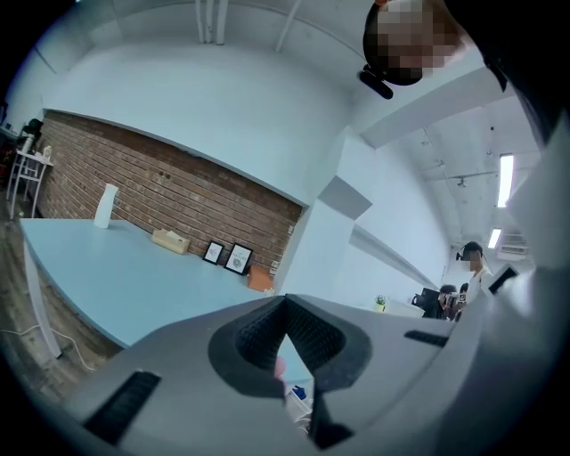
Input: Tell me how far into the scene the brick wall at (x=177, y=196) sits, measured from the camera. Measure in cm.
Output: 82.6
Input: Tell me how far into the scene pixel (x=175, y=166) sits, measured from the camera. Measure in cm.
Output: 80.5
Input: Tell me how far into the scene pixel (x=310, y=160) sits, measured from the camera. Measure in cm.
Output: 100.3
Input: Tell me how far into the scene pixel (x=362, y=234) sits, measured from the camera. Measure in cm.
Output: 131.3
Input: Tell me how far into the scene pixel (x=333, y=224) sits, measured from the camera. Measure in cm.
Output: 99.8
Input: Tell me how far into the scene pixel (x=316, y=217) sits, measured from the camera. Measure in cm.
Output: 95.5
